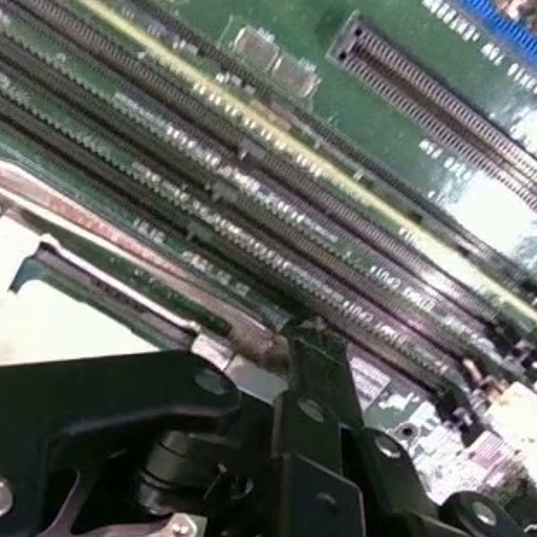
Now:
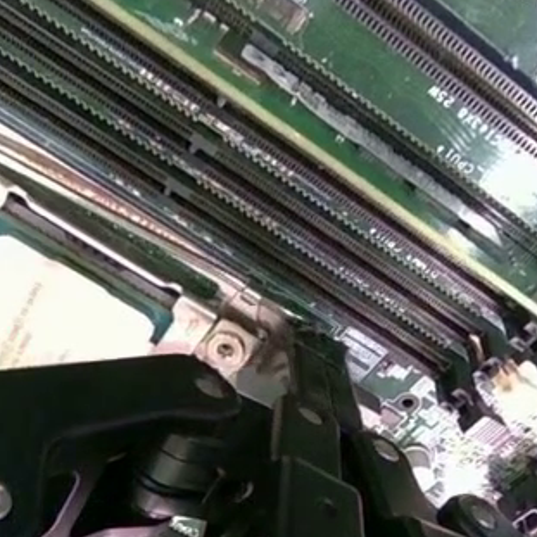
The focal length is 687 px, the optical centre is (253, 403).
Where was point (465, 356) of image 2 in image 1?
[460, 381]
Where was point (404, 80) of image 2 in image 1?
[399, 135]
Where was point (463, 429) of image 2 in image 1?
[465, 445]
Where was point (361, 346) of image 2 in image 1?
[364, 378]
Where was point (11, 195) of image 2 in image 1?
[41, 244]
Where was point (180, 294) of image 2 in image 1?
[198, 332]
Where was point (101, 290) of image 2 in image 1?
[124, 330]
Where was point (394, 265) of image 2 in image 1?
[394, 298]
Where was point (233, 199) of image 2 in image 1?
[249, 243]
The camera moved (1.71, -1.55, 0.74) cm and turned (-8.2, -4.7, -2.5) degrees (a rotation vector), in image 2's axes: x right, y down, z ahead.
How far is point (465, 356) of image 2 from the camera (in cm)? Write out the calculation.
In image 1: (460, 381)
Lens distortion: small
Corrected for the turn = (460, 381) rotated by (8.2, 4.7, 2.5) degrees = (530, 290)
Disparity in y = 290 - 356 = -66 px
Pixels from centre = 290 - 403 = -113 px
Depth = (focal length * move down - pixels from centre * move ahead) / disparity = (687 * (-1.55) - (-113) * 0.74) / (-66) = (-1064.85 - (-83.62)) / (-66) = -981.23 / (-66) = 14.9 cm
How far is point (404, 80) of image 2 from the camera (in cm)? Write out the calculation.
In image 1: (399, 135)
Lens distortion: small
Corrected for the turn = (399, 135) rotated by (8.2, 4.7, 2.5) degrees = (487, 15)
Disparity in x = 487 - 404 = 83 px
Pixels from centre = 487 - 253 = 234 px
Depth = (focal length * move right - pixels from centre * move ahead) / disparity = (687 * 1.71 - 234 * 0.74) / 83 = (1174.77 - 173.16) / 83 = 1001.61 / 83 = 12.1 cm
